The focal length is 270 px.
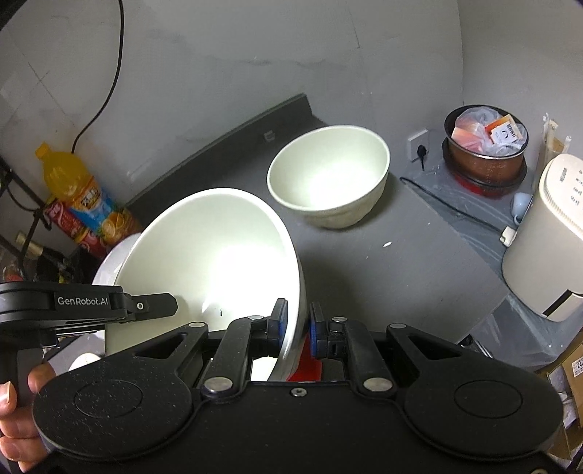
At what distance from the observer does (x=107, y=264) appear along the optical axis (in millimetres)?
409

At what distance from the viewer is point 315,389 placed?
56mm

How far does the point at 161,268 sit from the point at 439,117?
2.572 feet

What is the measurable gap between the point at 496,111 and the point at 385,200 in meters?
0.471

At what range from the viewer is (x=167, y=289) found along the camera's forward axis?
18.4 centimetres

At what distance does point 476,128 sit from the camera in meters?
0.478

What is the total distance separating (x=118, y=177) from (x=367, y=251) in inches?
18.21

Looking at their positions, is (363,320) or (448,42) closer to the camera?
(363,320)

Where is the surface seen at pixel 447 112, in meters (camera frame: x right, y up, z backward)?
(0.438, 0.377, -0.651)

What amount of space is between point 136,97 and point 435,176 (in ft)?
2.173

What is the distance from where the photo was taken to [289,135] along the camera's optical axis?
48.1cm

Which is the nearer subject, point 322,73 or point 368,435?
point 368,435

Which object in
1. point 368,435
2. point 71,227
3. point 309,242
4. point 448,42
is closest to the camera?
point 368,435

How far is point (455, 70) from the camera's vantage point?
1.824ft

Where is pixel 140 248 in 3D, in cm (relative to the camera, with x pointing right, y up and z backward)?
(-11.2, -0.5, -17.1)

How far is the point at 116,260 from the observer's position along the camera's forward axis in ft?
1.352

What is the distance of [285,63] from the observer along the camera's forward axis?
423mm
